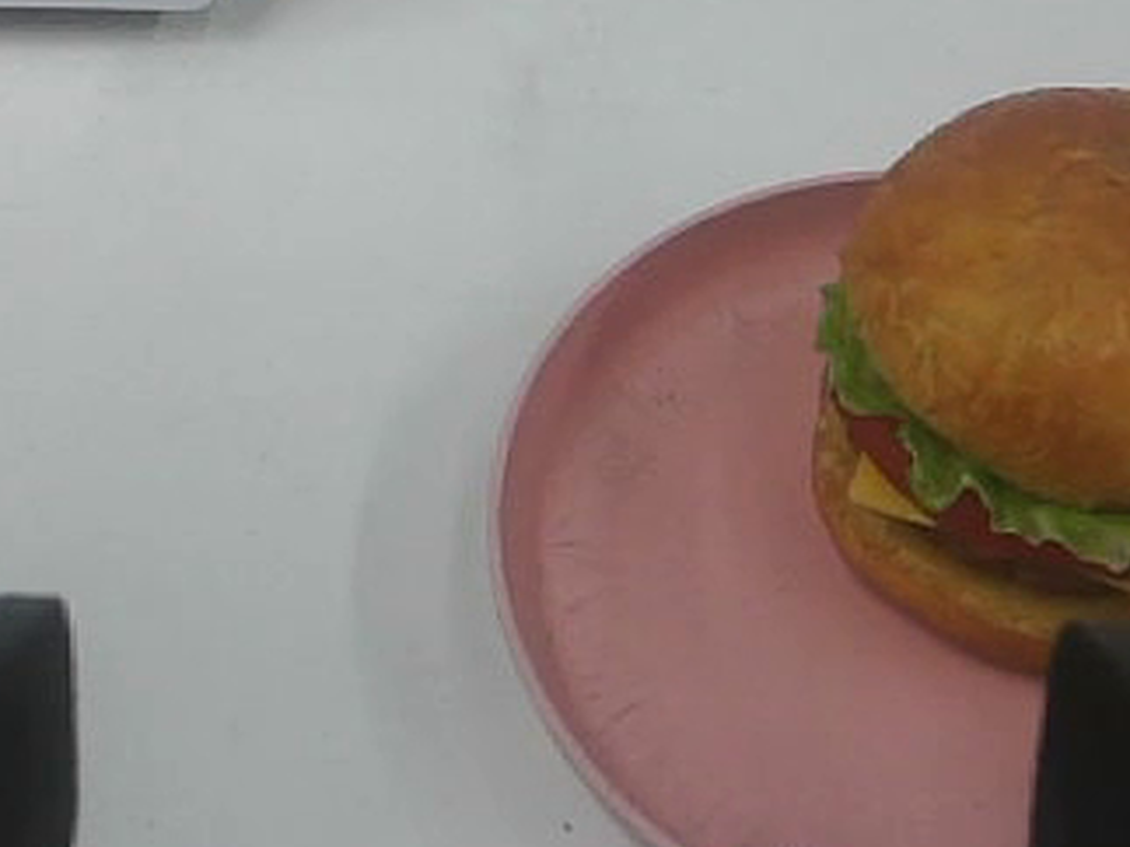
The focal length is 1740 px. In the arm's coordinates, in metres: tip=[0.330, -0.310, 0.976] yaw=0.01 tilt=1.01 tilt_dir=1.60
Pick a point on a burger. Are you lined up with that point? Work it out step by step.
Burger: at (1086, 376)
Going straight down, the gripper lands: below the picture
Offset right in the picture ~ 0.097 m
Offset up in the picture ~ 0.133 m
Picture right, in the arm's axes = (cos(yaw), sin(yaw)) = (cos(0.01), sin(0.01)) = (1.000, 0.010)
Picture up, in the arm's axes = (-sin(yaw), cos(yaw)) = (-0.010, 1.000)
Move = offset right * picture right + offset up * picture up = 0.097 * (1.000, 0.010) + 0.133 * (-0.010, 1.000) = (0.096, 0.134) m
Goal = tip + move = (0.330, -0.310) + (0.096, 0.134) = (0.426, -0.176) m
Length of the move = sqrt(0.096**2 + 0.134**2) = 0.165 m
Lined up (within 0.02 m)? 0.165 >= 0.02, so no
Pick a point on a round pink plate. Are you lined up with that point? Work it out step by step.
Round pink plate: at (683, 586)
Going straight down, the gripper lands: below the picture
Offset right in the picture ~ 0.026 m
Offset up in the picture ~ 0.132 m
Picture right, in the arm's axes = (cos(yaw), sin(yaw)) = (cos(0.01), sin(0.01)) = (1.000, 0.010)
Picture up, in the arm's axes = (-sin(yaw), cos(yaw)) = (-0.010, 1.000)
Move = offset right * picture right + offset up * picture up = 0.026 * (1.000, 0.010) + 0.132 * (-0.010, 1.000) = (0.025, 0.132) m
Goal = tip + move = (0.330, -0.310) + (0.025, 0.132) = (0.355, -0.178) m
Length of the move = sqrt(0.025**2 + 0.132**2) = 0.134 m
Lined up (within 0.02 m)? 0.134 >= 0.02, so no
